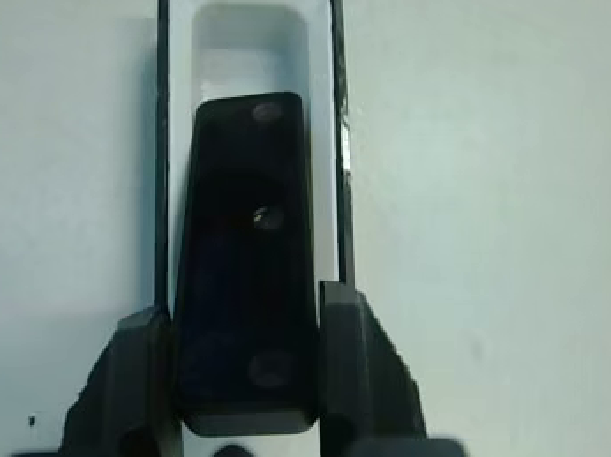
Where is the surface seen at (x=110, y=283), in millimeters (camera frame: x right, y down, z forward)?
(-53, 14, 139)

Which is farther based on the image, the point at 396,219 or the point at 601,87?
the point at 601,87

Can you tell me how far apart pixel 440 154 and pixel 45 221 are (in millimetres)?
119

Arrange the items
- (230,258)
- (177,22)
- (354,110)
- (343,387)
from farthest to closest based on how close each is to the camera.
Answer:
(354,110) → (177,22) → (230,258) → (343,387)

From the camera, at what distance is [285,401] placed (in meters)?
0.094

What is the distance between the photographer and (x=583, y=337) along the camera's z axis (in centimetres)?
16.6

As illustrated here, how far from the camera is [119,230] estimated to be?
14.4 cm

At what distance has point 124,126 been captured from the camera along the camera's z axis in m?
0.154

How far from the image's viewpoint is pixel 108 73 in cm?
15.8

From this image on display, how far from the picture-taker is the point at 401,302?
15.6 cm

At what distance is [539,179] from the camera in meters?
0.179

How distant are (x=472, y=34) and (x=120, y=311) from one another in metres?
0.142

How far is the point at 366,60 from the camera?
0.178 m

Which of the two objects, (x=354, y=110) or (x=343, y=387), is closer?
(x=343, y=387)

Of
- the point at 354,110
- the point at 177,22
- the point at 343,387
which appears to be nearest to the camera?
the point at 343,387

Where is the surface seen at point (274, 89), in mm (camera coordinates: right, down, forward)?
(-9, -40, 162)

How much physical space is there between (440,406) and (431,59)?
0.357 feet

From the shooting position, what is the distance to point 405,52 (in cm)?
18.2

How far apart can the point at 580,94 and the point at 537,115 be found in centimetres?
1.8

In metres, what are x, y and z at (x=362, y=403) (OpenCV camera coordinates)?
(0.009, 0.026, 0.078)

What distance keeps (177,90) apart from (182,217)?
35 millimetres

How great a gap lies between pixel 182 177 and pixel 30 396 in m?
0.070

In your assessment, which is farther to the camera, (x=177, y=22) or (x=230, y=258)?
(x=177, y=22)
